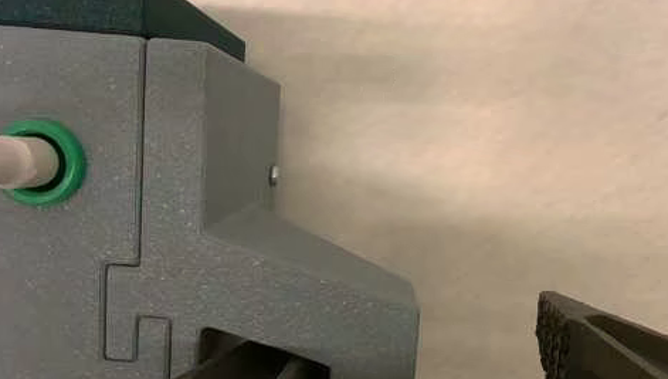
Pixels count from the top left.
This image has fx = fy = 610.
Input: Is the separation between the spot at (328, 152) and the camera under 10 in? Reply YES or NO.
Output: YES
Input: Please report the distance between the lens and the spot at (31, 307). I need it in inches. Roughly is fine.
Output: Depth: 4 in.
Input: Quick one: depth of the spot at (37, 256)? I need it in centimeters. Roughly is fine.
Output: The spot at (37, 256) sits about 11 cm away.
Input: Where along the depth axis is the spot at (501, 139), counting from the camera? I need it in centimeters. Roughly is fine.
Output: 18 cm.
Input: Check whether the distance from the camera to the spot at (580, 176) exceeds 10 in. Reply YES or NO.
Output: NO
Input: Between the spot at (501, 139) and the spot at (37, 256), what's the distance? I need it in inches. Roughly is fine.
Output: It comes to 5 in.
